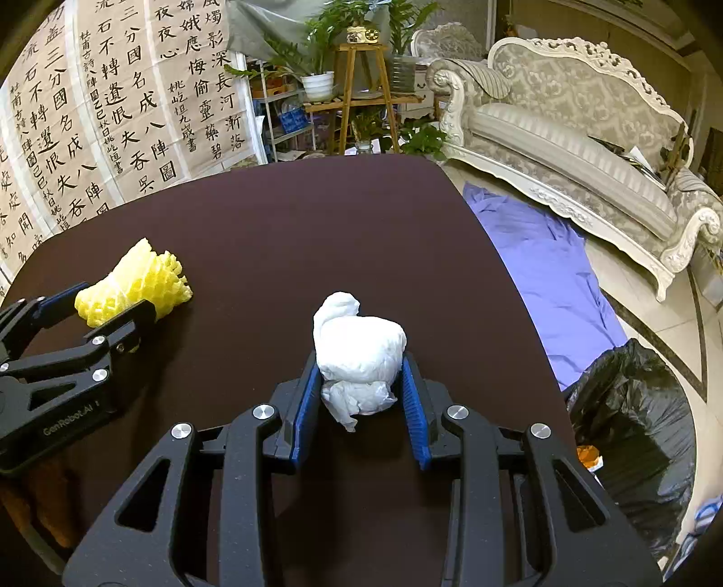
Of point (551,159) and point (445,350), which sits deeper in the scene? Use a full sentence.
Of point (551,159) and point (445,350), the more distant from the viewpoint is point (551,159).
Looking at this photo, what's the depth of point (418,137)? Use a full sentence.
Point (418,137) has a depth from the camera of 1.243 m.
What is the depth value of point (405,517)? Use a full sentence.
Looking through the camera, point (405,517) is about 0.083 m away.
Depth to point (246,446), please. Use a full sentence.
Seen from the camera, point (246,446) lies at a depth of 0.060 m.
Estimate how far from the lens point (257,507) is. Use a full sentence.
The distance from the camera to point (257,507) is 0.042 m.
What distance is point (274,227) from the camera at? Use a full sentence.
Point (274,227) sits 0.197 m from the camera.
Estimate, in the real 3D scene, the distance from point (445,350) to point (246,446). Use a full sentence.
From point (445,350) to point (246,446) it is 0.102 m.
